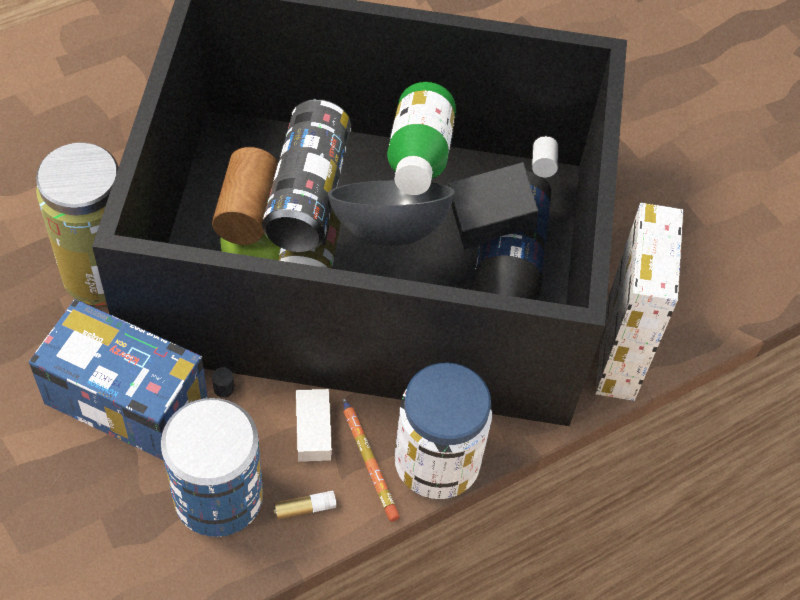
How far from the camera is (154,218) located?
1163 millimetres

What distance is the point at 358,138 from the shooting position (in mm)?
1312

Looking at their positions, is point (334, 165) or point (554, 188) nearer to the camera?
point (334, 165)

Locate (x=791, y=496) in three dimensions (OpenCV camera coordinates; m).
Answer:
(0.625, 0.314, 2.120)

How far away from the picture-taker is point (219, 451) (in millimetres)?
1007

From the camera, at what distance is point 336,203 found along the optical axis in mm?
1072

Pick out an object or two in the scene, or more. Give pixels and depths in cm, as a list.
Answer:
- bowl [390,217]: 105.2 cm
- jar [442,430]: 102.1 cm

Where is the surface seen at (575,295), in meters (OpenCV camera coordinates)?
(0.151, -0.004, 1.142)

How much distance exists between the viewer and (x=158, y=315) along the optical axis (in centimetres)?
110.2

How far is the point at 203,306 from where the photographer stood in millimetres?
1079

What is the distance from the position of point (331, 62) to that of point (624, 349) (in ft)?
1.266

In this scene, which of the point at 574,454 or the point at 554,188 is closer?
the point at 554,188

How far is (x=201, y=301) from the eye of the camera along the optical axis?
1.073 metres

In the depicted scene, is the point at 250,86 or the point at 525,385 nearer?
the point at 525,385

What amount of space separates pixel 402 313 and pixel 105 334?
252mm

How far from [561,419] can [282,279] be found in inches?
11.30

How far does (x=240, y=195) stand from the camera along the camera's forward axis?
1.127 meters

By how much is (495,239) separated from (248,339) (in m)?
0.242
